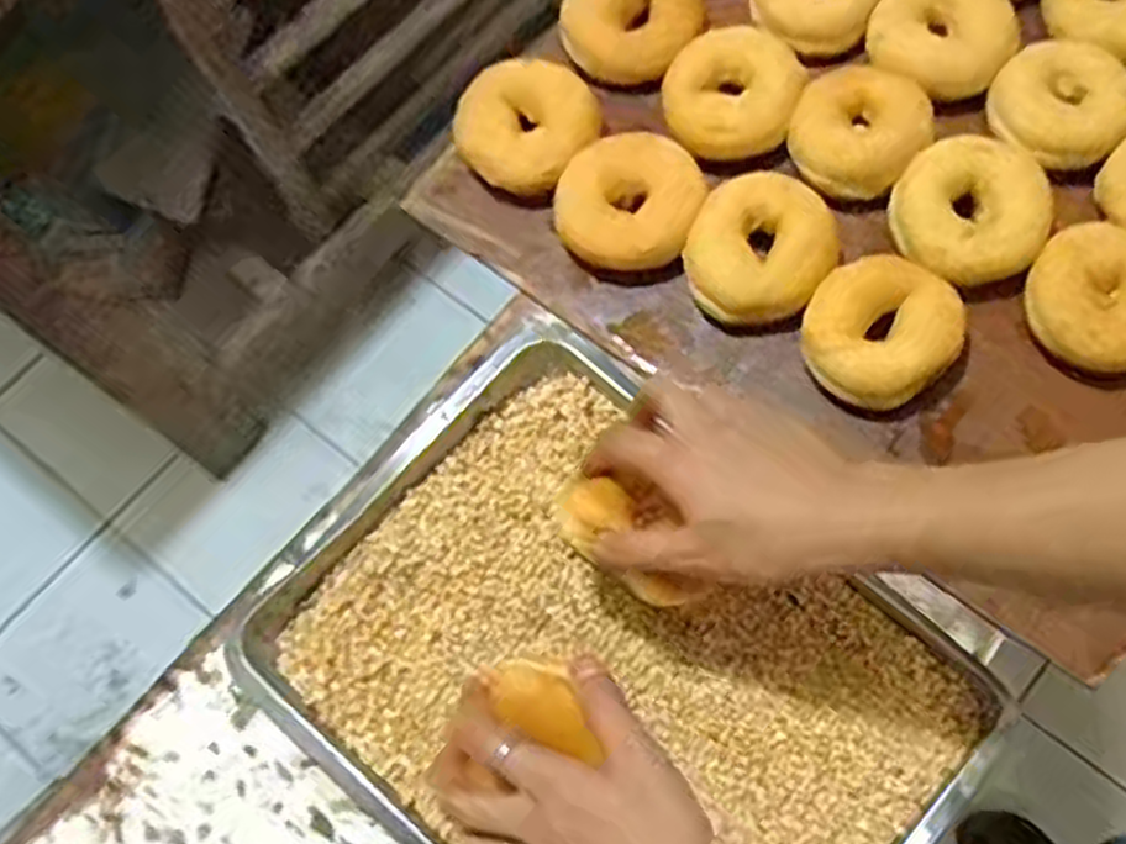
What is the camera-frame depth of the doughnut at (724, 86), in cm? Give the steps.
Edge pixels: (660, 92), (802, 92)
True size across the line of sight ≈ 9.8 cm
Size in pixels = 802 - 660 = 142 px
Focal length ≈ 1000 px
Distance = focal length × true size / size in pixels = 1000 × 9.8 / 142 = 69.0 cm
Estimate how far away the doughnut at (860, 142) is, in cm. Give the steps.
Edge pixels: (786, 135), (934, 134)
True size across the line of sight ≈ 9.9 cm
Size in pixels = √((934 - 786)² + (135 - 134)²) = 148 px
Distance = focal length × true size / size in pixels = 1000 × 9.9 / 148 = 66.9 cm
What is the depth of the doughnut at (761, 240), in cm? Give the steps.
Edge pixels: (682, 254), (840, 254)
True size across the line of sight ≈ 10.2 cm
Size in pixels = 840 - 682 = 158 px
Distance = focal length × true size / size in pixels = 1000 × 10.2 / 158 = 64.6 cm
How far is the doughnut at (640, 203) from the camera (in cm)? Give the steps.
Edge pixels: (552, 198), (705, 198)
True size across the line of sight ≈ 10.1 cm
Size in pixels = 705 - 552 = 153 px
Distance = focal length × true size / size in pixels = 1000 × 10.1 / 153 = 66.0 cm
